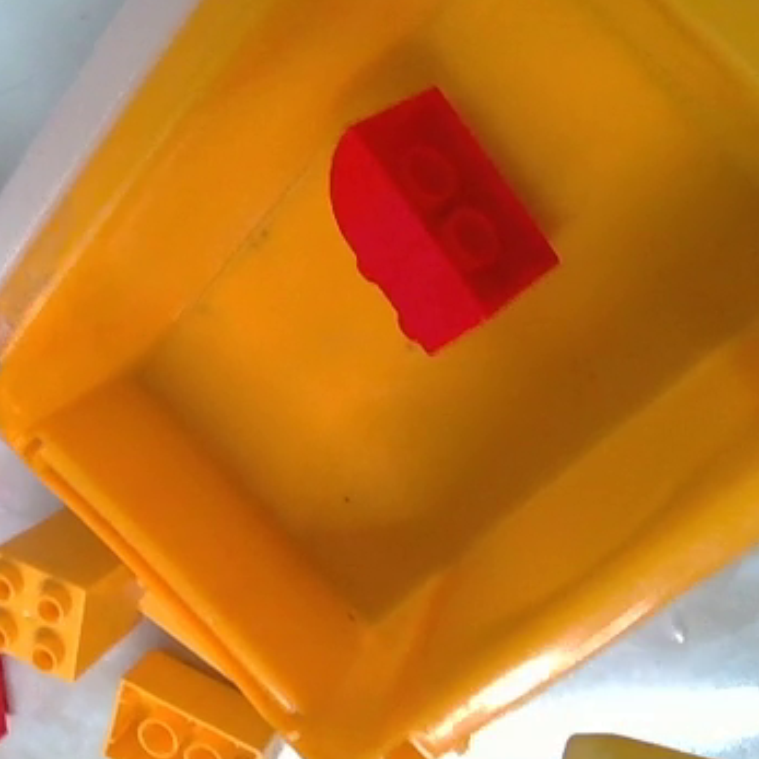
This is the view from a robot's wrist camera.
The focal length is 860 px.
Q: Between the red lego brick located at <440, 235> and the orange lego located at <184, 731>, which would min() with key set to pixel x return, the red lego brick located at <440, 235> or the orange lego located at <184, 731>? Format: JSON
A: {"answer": "the orange lego"}
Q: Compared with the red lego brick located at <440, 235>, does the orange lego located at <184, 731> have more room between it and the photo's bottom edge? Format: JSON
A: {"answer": "no"}
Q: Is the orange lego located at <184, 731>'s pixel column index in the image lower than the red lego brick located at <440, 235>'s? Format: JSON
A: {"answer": "yes"}
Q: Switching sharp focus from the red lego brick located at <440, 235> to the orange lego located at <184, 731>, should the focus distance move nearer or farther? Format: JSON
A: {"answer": "farther"}
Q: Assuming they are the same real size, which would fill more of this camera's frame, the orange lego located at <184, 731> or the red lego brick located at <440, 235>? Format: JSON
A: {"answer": "the red lego brick"}
